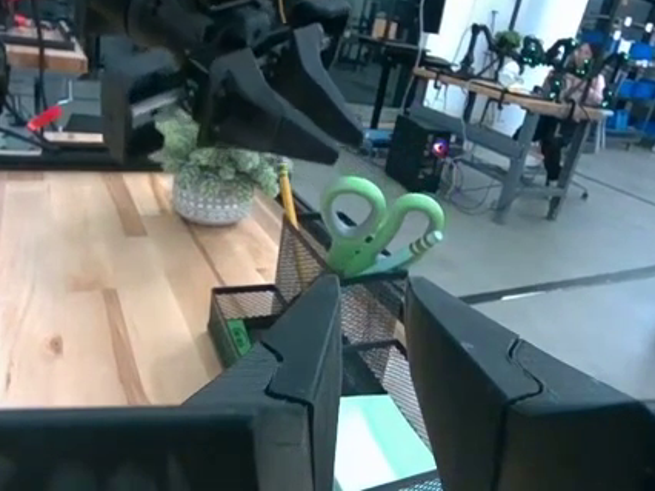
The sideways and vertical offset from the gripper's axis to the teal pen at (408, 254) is 3.4 cm right and 8.3 cm down.
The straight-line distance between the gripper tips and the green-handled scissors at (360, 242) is 21.3 cm.
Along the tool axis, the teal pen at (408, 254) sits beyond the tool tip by 19.3 cm.
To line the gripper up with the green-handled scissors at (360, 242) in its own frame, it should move 0.4 cm right and 7.7 cm down.
